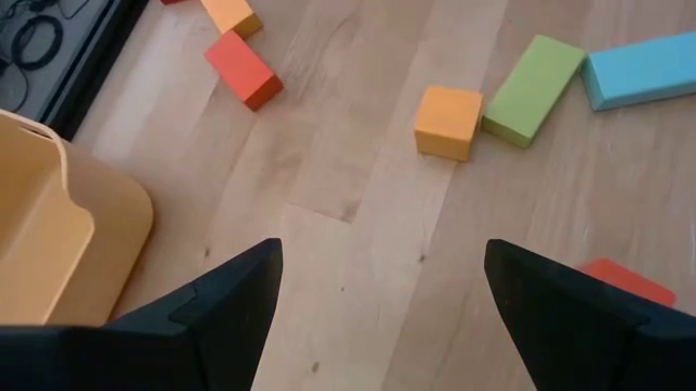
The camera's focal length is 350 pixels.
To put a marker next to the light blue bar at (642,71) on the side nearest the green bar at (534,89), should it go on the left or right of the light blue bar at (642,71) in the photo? left
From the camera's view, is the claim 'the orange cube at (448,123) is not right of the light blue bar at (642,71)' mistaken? no
